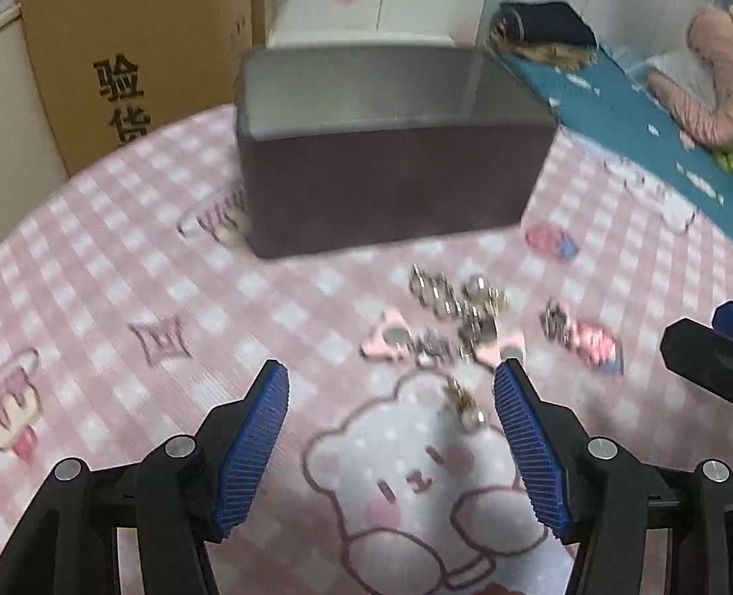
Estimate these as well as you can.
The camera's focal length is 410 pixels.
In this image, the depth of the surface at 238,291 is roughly 7.1 in.
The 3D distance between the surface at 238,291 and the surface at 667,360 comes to 6.9 in.
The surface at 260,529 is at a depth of 4.9 in.
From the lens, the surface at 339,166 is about 6.2 in away.
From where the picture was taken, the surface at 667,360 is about 4.4 in away.
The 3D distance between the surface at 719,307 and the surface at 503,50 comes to 53.2 in.
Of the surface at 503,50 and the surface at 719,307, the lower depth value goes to the surface at 719,307.
